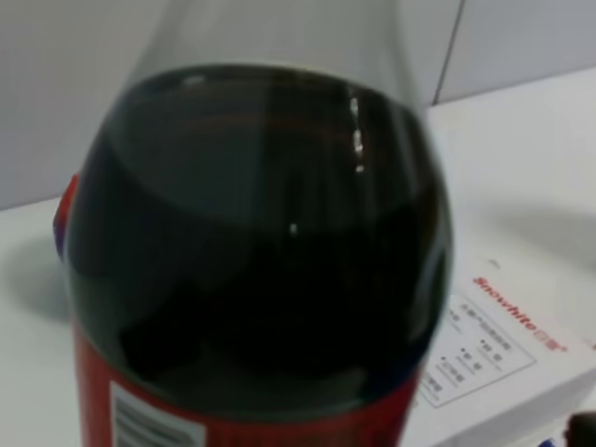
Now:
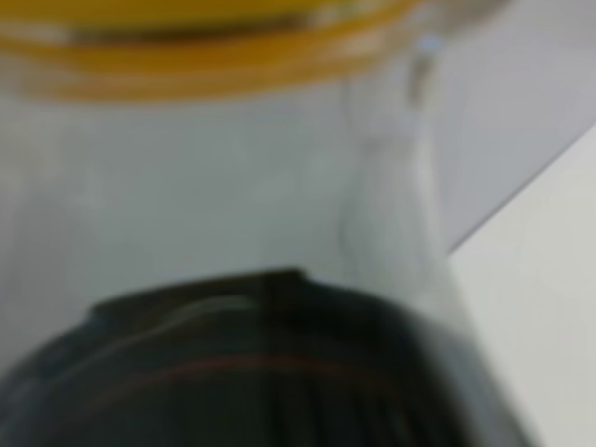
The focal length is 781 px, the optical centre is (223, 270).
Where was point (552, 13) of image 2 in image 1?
out of view
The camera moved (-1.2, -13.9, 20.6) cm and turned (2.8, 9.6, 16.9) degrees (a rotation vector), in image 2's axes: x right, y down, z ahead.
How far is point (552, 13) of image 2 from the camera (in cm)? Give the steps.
Match in image 1: out of view, so can't triangulate
Estimated depth: about 42.4 cm
